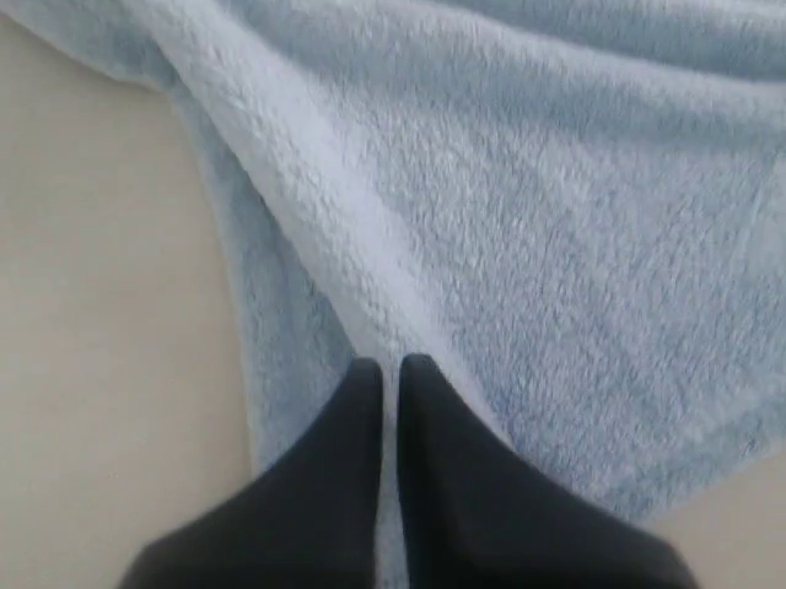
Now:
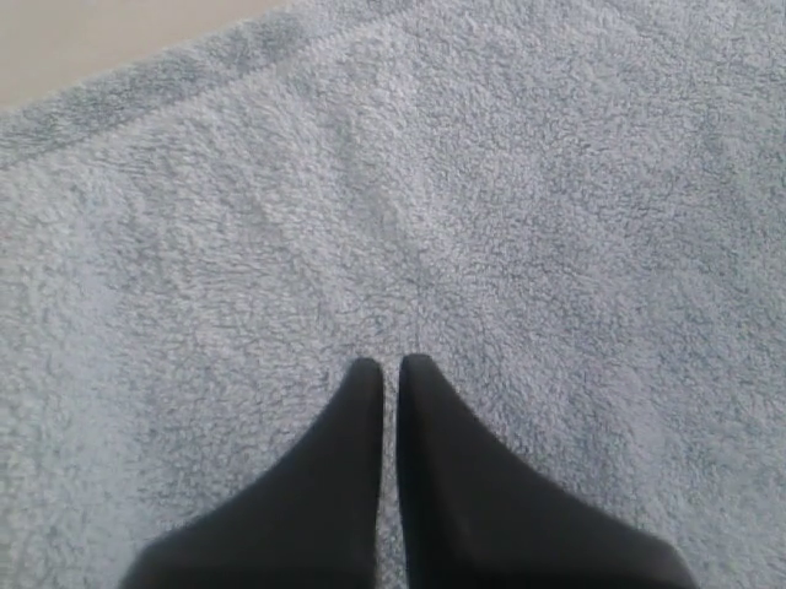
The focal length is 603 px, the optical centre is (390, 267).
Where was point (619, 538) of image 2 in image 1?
on the gripper
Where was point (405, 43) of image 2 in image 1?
out of view
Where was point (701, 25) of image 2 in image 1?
out of view
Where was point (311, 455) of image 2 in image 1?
on the gripper
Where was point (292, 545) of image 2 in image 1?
on the gripper
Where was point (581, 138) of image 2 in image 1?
out of view
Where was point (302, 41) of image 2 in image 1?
out of view
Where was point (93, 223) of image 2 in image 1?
out of view
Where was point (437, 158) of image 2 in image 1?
out of view
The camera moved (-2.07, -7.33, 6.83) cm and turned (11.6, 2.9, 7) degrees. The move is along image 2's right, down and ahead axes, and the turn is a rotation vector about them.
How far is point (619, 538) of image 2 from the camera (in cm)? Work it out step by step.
Match in image 1: it moves with the camera, so can't triangulate
Estimated depth ≈ 5.8 cm
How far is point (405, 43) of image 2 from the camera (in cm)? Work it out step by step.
Match in image 1: out of view, so can't triangulate
Estimated depth ≈ 21.9 cm
